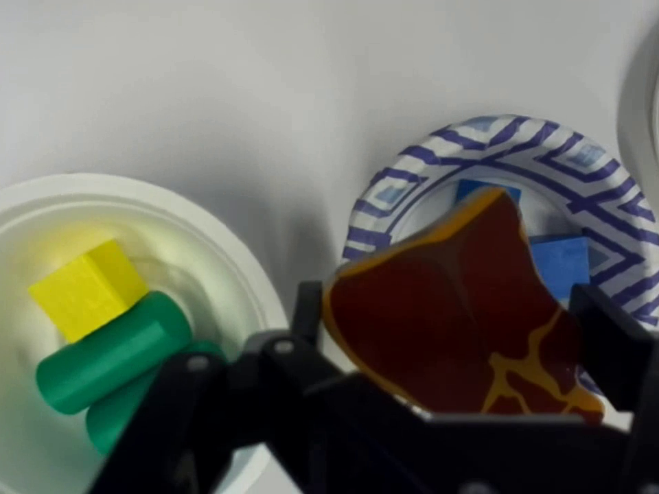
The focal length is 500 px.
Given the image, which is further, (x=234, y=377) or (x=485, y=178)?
(x=485, y=178)

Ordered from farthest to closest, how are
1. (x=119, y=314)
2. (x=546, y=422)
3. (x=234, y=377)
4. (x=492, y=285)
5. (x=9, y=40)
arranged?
1. (x=9, y=40)
2. (x=119, y=314)
3. (x=492, y=285)
4. (x=234, y=377)
5. (x=546, y=422)

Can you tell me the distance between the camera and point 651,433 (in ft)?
0.265

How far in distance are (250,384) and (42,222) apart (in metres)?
0.140

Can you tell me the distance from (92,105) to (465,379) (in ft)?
0.700

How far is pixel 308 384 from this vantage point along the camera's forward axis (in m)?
0.099

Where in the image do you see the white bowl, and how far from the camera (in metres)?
[95, 188], 0.187 metres

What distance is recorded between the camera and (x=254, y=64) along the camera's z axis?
0.248 m

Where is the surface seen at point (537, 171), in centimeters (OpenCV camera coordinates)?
(9.8, -3.5, 23.3)

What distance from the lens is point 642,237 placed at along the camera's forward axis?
0.221 meters

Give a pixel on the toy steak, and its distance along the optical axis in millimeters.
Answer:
(436, 309), 148 millimeters

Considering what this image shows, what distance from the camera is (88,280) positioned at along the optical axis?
21.4 centimetres

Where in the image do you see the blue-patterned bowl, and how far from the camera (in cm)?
(635, 248), 22.5 cm

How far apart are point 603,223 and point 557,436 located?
0.571 feet

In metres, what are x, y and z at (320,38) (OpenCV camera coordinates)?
(-0.004, -0.102, 0.247)

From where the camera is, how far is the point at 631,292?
0.231 metres

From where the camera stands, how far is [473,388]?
0.145m

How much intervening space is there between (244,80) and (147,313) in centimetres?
12.0

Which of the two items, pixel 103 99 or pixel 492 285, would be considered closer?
pixel 492 285

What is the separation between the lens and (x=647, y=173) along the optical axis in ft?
0.846
